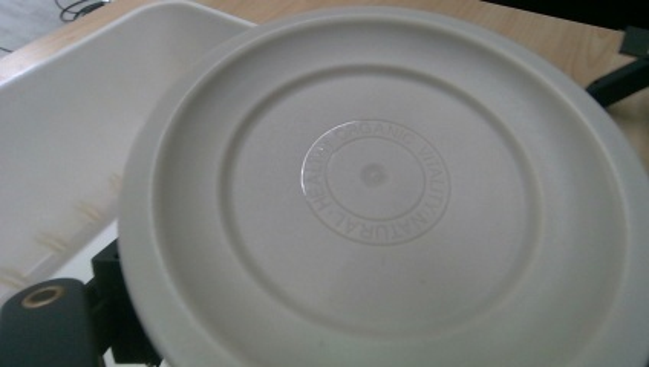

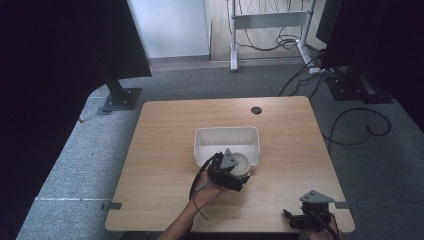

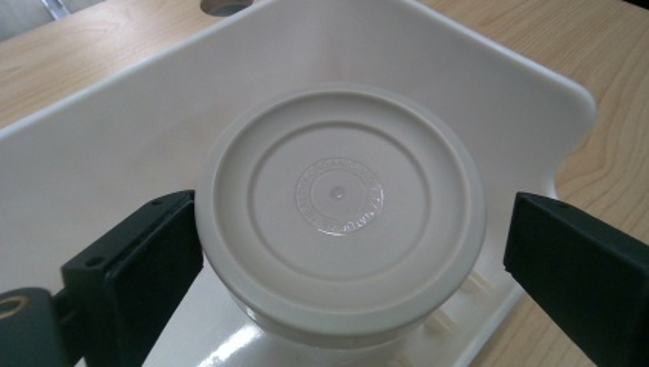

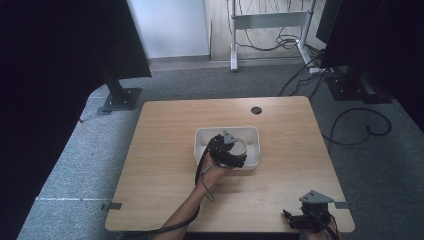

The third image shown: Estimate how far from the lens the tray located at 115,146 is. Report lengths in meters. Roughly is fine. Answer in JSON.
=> {"result_m": 0.13}
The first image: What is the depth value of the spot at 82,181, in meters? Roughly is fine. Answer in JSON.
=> {"result_m": 0.20}
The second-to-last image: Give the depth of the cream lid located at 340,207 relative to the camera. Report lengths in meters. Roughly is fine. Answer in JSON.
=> {"result_m": 0.10}
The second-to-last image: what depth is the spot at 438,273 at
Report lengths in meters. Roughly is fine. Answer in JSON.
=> {"result_m": 0.08}
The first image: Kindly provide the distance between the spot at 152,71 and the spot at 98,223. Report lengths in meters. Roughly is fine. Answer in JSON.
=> {"result_m": 0.10}
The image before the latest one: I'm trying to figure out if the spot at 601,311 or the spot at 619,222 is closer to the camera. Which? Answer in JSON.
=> {"result": "spot at 601,311"}
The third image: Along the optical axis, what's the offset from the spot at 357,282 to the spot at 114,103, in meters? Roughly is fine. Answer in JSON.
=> {"result_m": 0.04}
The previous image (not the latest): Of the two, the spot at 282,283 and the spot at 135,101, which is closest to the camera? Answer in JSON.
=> {"result": "spot at 282,283"}
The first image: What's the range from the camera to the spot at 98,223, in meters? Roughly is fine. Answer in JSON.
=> {"result_m": 0.21}
